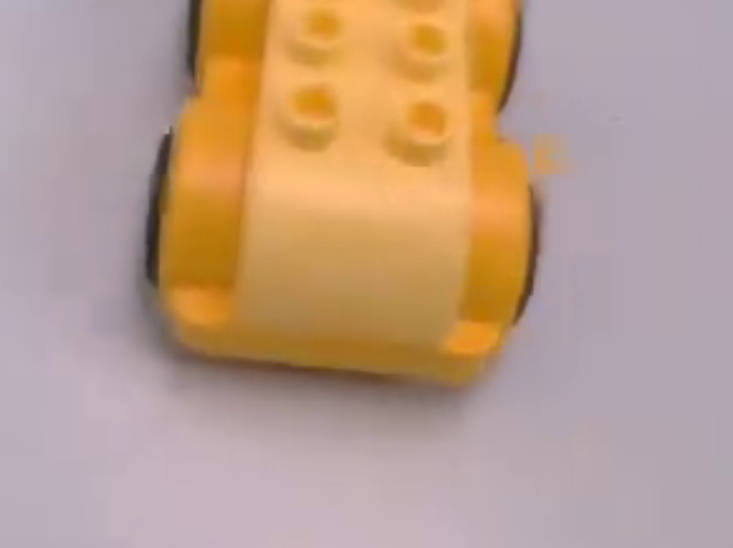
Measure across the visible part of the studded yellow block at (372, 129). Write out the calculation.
True span ≈ 5.2 cm
Endpoints: (186, 109), (508, 144)
Span in pixels = √((508 - 186)² + (144 - 109)²) = 324 px
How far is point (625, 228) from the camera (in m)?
0.195
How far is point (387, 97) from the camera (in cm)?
14.9
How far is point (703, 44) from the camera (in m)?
0.227
